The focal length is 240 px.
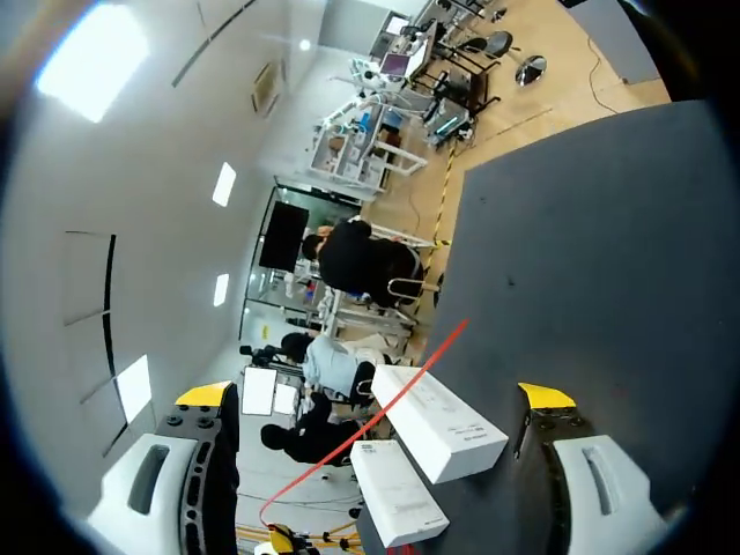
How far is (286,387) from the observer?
7.707 ft

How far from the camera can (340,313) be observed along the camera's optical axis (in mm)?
2058

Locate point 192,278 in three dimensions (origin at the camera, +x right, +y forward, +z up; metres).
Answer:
(-2.647, 2.790, 0.067)

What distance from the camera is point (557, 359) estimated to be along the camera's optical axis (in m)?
0.230

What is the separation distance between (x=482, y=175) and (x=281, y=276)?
5844mm

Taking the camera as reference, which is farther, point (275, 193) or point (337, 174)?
point (275, 193)

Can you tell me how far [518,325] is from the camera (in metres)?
0.308

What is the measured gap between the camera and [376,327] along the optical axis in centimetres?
210.4

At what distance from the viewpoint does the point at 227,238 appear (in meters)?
3.860

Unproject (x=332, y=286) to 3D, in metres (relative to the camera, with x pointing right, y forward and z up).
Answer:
(-0.276, 1.522, -0.022)

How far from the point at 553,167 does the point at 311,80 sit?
220.69 inches

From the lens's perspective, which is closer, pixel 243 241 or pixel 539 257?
pixel 539 257

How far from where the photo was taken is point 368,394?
1.420 m

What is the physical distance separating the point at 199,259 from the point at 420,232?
3085 mm

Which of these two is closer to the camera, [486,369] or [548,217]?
[548,217]

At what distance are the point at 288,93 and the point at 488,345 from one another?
5590 millimetres

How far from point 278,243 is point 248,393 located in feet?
5.221

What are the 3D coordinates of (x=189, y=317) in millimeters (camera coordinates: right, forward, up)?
(-2828, 2864, -524)

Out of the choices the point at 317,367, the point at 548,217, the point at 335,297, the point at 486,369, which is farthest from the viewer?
the point at 335,297

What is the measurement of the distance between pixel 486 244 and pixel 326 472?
319.1cm

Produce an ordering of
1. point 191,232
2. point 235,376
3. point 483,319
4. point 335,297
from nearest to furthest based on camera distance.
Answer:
point 483,319, point 335,297, point 191,232, point 235,376

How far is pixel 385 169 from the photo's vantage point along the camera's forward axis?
440.8 centimetres

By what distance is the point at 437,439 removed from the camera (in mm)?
248
